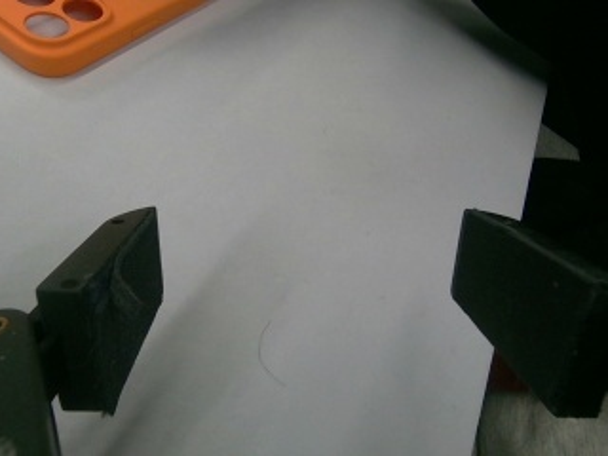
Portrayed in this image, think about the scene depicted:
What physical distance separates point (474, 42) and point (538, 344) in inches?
11.67

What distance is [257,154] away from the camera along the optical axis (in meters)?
0.186

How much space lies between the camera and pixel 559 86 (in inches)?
12.43

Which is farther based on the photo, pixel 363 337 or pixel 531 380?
pixel 363 337

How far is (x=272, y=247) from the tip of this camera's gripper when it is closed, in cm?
5.2

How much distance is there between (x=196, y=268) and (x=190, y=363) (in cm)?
3.4

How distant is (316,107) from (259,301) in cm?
11.4

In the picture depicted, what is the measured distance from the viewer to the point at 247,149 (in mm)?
186

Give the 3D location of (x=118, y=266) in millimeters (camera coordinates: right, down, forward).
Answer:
(-34, 7, 72)

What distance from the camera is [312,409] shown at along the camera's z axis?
14.0cm

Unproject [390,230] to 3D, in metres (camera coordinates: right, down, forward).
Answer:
(0.039, 0.001, 0.193)

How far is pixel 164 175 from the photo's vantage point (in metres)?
0.163

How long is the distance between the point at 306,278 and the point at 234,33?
147mm

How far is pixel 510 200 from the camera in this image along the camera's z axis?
236 millimetres

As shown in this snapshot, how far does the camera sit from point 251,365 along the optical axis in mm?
139

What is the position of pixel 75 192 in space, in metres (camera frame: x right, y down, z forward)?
(-0.084, -0.013, 0.144)

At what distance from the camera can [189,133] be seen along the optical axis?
178 mm

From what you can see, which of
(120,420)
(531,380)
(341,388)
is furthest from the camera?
(341,388)

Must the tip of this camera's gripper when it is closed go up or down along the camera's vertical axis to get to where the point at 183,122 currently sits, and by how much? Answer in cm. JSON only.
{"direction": "up", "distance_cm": 5.5}

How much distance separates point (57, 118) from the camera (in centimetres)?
15.7

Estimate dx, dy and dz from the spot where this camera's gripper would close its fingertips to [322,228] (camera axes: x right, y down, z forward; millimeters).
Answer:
(8, -7, 65)

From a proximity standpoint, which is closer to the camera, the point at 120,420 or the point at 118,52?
the point at 120,420

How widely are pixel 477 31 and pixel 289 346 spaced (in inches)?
11.75

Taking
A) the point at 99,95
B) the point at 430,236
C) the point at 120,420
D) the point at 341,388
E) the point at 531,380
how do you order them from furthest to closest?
the point at 430,236 → the point at 99,95 → the point at 341,388 → the point at 120,420 → the point at 531,380

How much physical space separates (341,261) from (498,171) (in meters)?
0.128

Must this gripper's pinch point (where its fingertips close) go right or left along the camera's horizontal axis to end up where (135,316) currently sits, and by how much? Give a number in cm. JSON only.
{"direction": "left", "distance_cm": 3.2}

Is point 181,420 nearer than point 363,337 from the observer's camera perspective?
Yes
